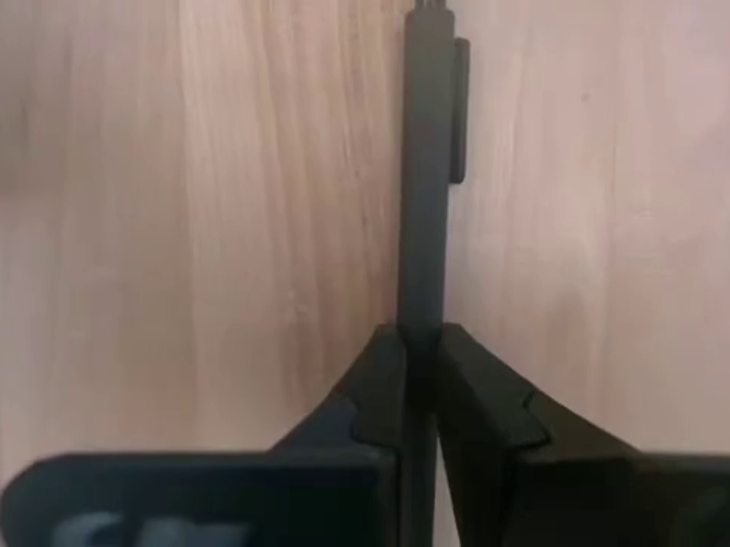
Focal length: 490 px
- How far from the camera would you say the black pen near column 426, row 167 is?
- 8.4cm
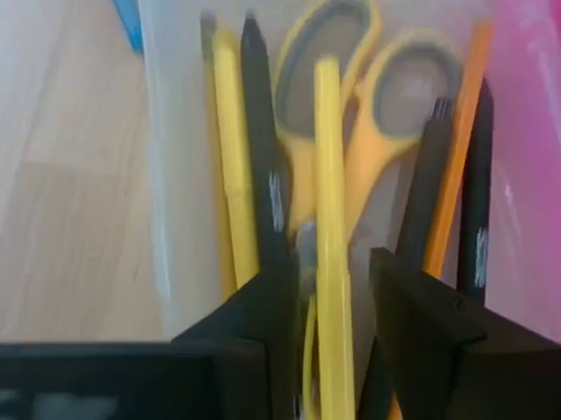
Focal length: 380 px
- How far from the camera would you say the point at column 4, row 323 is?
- 14.7cm
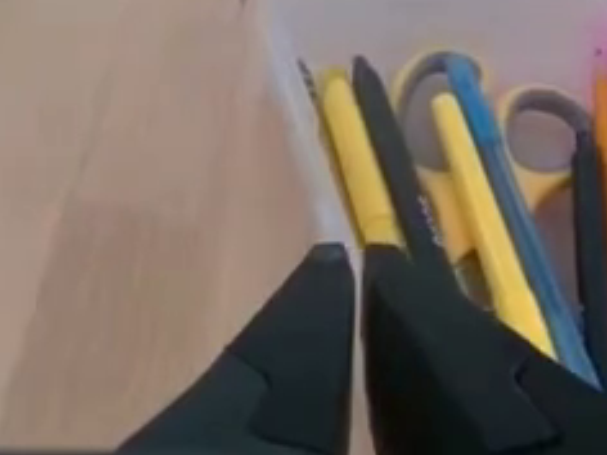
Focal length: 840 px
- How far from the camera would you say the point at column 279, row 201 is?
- 26.3cm
